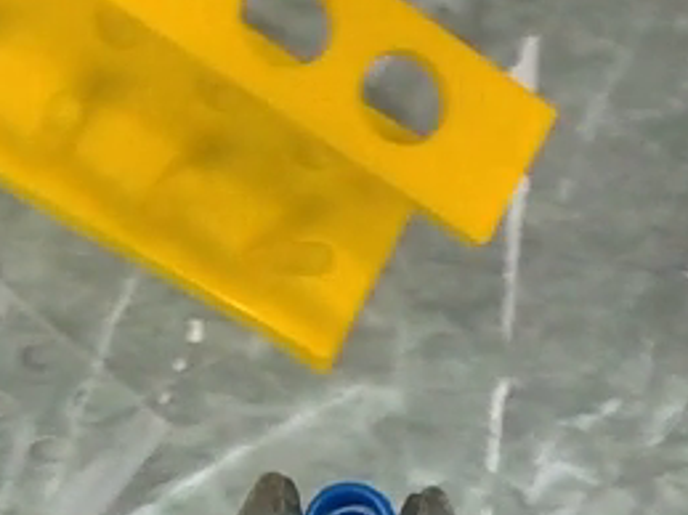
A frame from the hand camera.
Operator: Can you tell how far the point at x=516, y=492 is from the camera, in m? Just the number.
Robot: 0.372
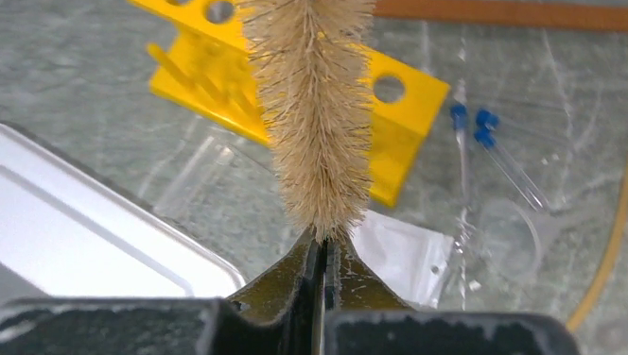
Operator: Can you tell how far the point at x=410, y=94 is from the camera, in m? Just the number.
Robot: 0.258
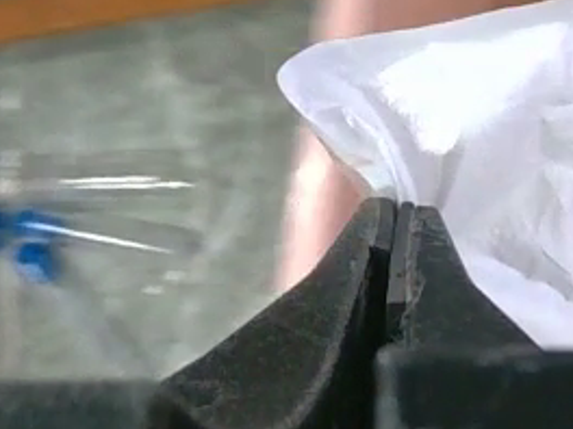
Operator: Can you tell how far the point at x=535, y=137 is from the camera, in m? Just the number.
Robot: 0.162
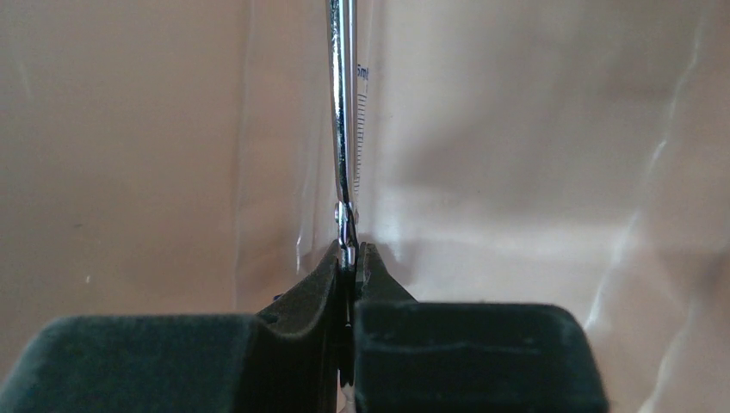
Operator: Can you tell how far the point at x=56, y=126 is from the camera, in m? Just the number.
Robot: 0.232
